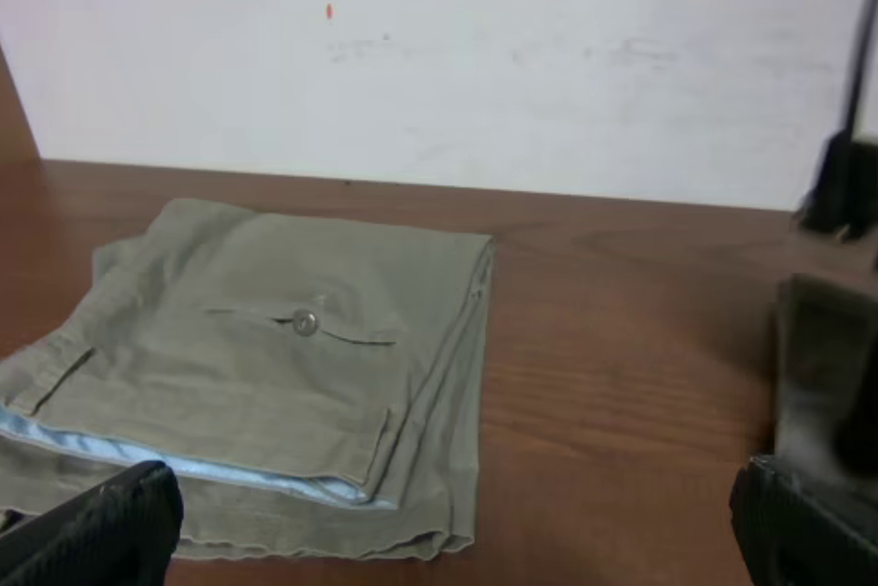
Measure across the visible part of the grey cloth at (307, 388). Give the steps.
True size ≈ 25.3 cm
Opposite edges: (3, 360), (479, 405)
Size in the image = √((479 - 3)² + (405 - 360)²) = 478 px
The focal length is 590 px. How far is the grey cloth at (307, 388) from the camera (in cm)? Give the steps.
Depth = focal length × true size / size in the image = 590 × 25.3 / 478 = 31.2 cm
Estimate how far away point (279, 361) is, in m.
0.33
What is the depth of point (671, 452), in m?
0.32
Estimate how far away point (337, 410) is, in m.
0.31
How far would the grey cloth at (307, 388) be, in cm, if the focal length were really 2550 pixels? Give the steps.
Depth = focal length × true size / size in the image = 2550 × 25.3 / 478 = 135.0 cm
